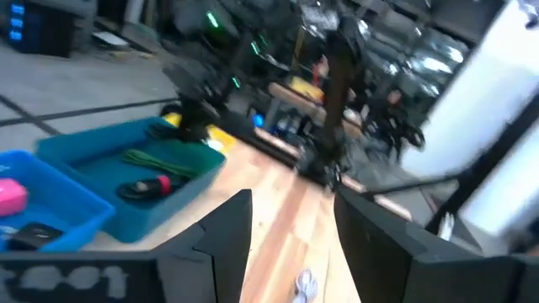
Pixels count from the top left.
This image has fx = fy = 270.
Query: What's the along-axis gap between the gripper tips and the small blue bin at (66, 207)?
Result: 19.7 centimeters
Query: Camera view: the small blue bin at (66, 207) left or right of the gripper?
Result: left
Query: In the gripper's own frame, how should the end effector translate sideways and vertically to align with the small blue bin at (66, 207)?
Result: left by 26.7 centimeters; down by 12.2 centimeters
